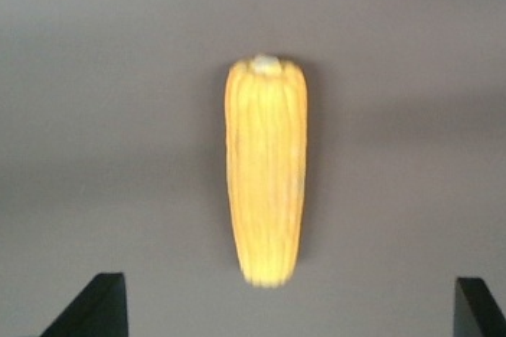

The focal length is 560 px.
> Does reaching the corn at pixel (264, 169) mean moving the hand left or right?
Left, no doubt.
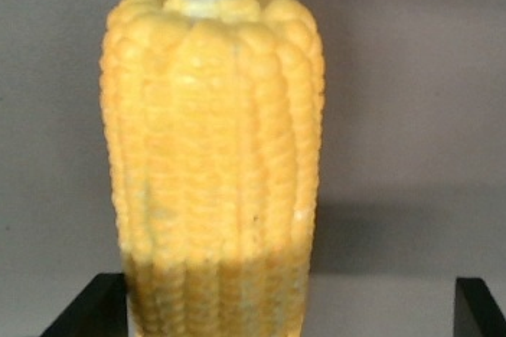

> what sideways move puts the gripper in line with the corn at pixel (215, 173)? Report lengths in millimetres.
14 mm to the left or so.
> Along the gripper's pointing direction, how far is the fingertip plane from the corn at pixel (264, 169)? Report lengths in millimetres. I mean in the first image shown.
177 mm in the pointing direction.
